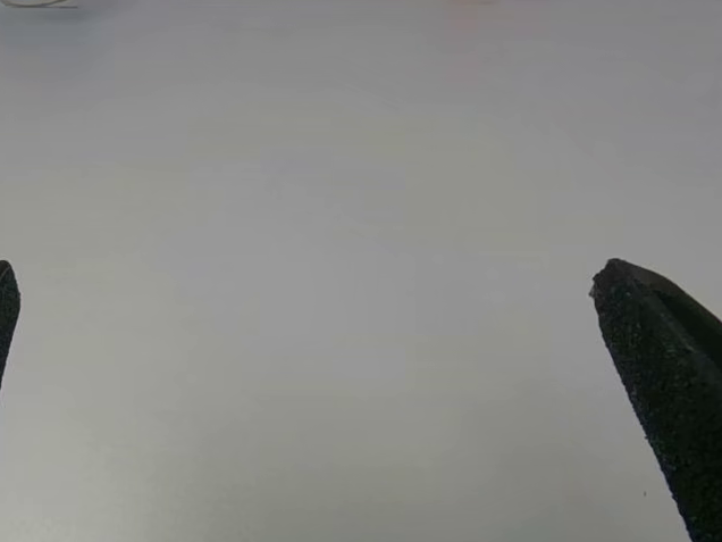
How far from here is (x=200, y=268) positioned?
1.001 feet

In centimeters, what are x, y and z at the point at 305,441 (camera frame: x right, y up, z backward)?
(-1.9, -5.8, -24.7)

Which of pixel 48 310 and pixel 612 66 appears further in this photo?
pixel 612 66

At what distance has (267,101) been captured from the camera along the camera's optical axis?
40.5 centimetres

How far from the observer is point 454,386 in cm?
27.1

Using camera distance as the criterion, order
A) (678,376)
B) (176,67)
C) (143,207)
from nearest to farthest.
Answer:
(678,376)
(143,207)
(176,67)

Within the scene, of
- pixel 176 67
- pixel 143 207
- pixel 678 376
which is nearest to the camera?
pixel 678 376

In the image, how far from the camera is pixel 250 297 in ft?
0.970

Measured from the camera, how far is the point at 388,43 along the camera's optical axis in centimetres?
46.3

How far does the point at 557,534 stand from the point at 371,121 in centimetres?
23.6

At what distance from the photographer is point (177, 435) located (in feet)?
0.800

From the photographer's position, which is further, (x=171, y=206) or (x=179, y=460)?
(x=171, y=206)

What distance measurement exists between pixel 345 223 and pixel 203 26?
21.4 centimetres

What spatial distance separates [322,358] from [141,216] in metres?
0.117

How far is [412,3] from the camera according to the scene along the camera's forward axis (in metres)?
0.505

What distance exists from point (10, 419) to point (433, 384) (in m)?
0.152

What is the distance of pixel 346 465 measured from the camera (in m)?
0.242

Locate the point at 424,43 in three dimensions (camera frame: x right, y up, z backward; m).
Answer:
(0.037, 0.139, -0.465)

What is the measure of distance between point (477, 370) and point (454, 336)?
0.017 metres

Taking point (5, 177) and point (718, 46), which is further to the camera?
point (718, 46)

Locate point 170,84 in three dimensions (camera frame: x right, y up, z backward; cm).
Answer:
(-11.0, 10.7, -41.5)

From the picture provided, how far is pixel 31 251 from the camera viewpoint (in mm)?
306

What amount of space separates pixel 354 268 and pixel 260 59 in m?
0.188
